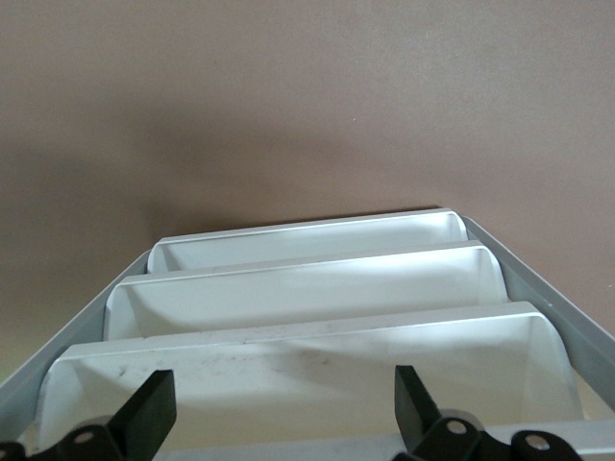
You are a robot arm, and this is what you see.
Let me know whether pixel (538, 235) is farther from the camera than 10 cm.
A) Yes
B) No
A) Yes

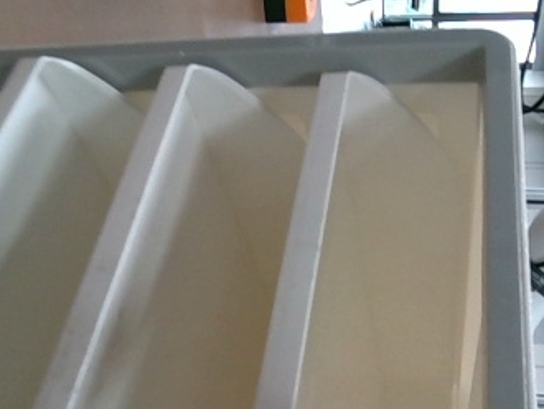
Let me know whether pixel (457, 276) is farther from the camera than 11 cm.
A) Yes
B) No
A) Yes

